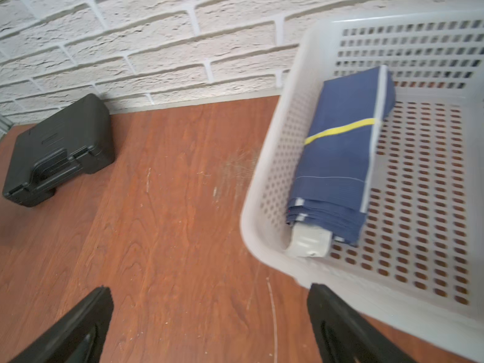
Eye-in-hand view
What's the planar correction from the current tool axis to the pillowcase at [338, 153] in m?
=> right 0.152 and up 0.004
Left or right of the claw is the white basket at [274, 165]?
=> right
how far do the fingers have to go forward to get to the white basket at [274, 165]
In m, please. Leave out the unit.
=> 0.160
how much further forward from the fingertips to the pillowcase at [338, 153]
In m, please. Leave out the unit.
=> 0.182
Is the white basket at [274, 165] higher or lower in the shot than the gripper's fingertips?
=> higher
